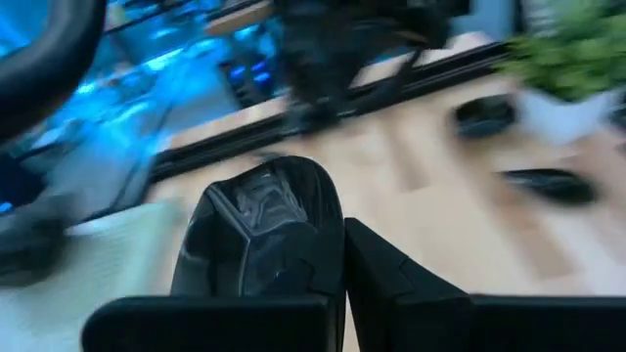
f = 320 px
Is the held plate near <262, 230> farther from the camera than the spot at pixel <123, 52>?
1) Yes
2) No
2
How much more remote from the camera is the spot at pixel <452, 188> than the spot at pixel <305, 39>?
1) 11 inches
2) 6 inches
2
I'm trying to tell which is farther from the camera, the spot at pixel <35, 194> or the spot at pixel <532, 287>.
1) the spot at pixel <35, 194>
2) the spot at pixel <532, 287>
1
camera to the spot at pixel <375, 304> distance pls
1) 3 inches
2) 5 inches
1
